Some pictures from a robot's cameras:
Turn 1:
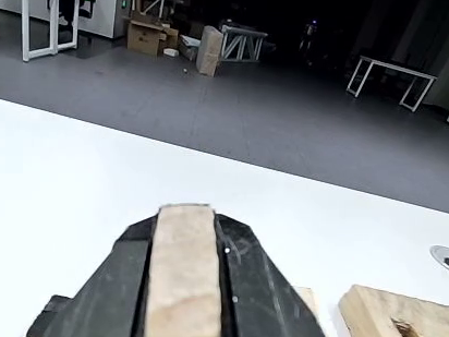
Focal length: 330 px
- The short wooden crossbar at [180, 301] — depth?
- 2.3 in
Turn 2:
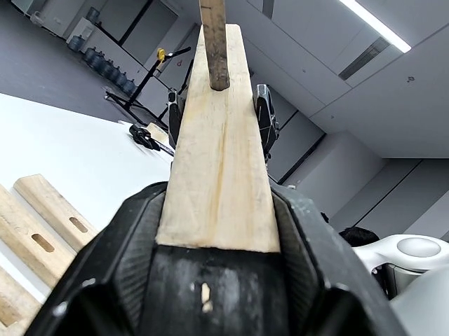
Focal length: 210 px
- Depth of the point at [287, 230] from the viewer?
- 2.6 in
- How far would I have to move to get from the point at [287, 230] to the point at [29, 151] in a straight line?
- 19.4 in
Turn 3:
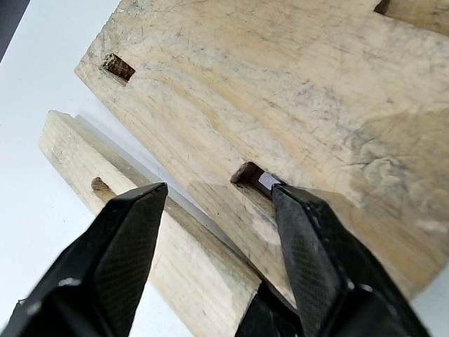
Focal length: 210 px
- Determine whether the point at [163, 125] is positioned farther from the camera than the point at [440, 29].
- Yes
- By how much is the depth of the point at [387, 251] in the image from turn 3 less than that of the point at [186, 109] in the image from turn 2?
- 1.5 in
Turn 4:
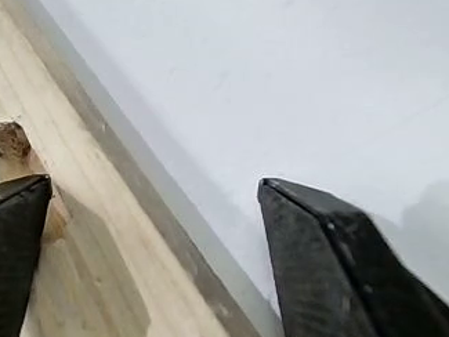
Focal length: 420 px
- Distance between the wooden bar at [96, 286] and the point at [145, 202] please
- 0.8 in
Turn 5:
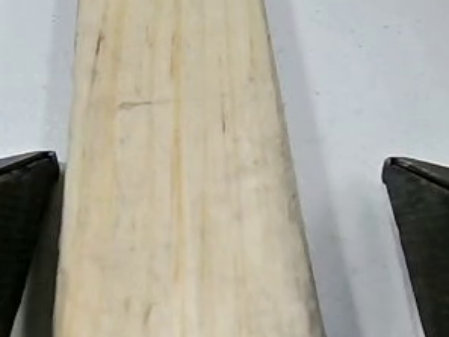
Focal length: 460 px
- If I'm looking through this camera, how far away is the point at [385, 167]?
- 3.9 in
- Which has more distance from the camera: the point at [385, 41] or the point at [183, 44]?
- The point at [385, 41]
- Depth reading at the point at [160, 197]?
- 2.7 in
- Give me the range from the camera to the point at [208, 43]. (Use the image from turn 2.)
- 4.1 in
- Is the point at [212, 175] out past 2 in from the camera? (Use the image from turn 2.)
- Yes
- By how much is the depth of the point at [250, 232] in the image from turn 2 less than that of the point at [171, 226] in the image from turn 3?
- 1.5 in
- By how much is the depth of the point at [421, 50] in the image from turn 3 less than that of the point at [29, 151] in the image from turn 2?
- 11.9 in
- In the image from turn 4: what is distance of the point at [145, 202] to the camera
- 3.6 in
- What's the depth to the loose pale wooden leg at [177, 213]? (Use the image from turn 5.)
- 2.7 in
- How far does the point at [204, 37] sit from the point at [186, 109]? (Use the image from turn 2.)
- 1.4 in
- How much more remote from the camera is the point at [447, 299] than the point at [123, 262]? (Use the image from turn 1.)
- 9.9 in
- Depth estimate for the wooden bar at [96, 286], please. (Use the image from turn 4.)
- 3.4 in
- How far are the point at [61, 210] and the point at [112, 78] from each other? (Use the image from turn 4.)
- 2.0 in
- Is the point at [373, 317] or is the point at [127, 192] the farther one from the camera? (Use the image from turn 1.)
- The point at [127, 192]
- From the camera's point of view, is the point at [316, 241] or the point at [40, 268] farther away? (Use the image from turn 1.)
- The point at [316, 241]
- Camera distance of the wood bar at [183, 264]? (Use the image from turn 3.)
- 4.3 in
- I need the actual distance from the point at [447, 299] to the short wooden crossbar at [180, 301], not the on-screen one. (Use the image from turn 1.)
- 13.9 in
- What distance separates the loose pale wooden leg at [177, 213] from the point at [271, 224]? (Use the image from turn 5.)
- 0.6 in
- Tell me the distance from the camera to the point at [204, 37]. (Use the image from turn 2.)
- 4.1 in
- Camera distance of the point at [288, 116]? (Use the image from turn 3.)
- 3.9 in
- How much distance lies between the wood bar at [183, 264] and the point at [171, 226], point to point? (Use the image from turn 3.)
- 0.8 in
